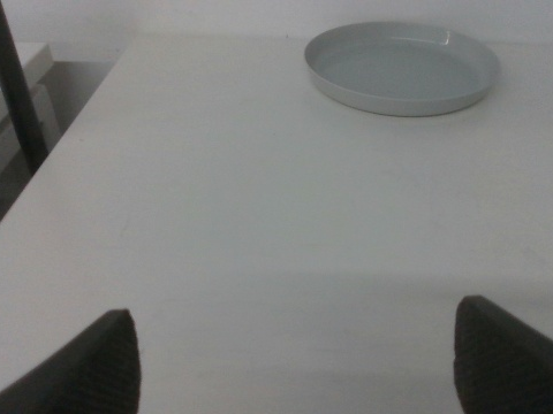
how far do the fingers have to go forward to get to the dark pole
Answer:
28.5 centimetres or so.
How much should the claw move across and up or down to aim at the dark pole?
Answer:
It needs 20.0 centimetres to the left and 2.9 centimetres up.
